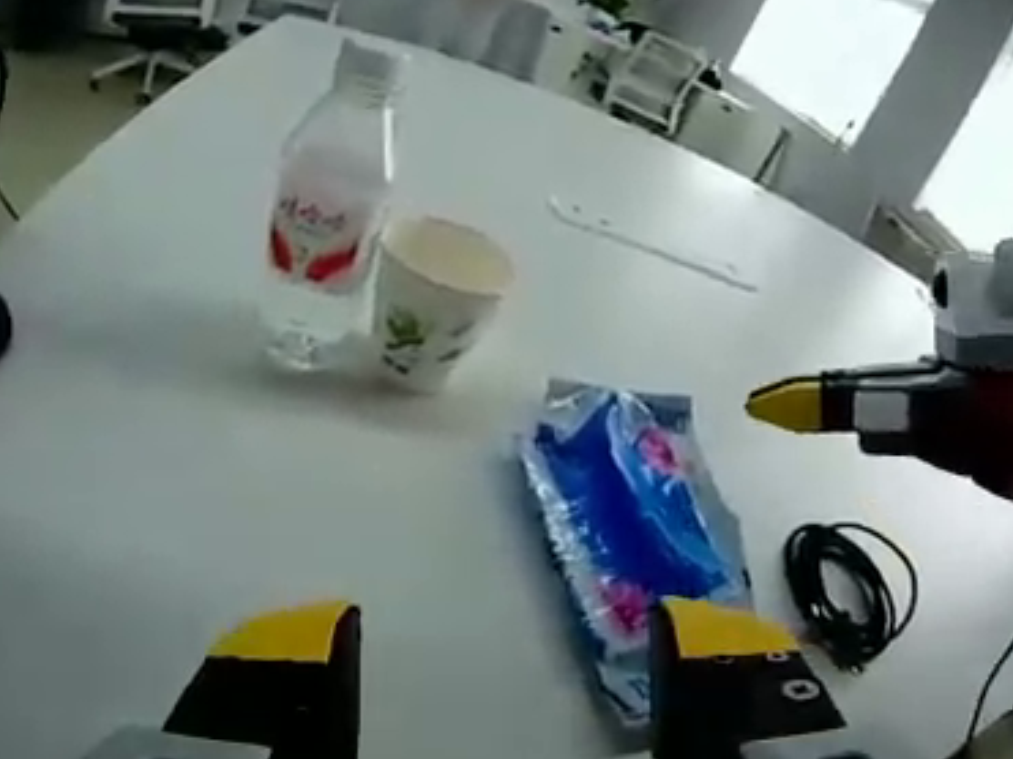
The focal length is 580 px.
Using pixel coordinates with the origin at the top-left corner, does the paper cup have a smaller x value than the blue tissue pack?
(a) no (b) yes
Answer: b
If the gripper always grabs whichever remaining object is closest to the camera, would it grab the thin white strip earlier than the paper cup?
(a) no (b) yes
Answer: a
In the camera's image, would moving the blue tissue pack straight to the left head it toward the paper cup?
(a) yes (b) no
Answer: a
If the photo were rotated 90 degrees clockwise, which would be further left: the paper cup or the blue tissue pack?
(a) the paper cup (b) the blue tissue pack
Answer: b
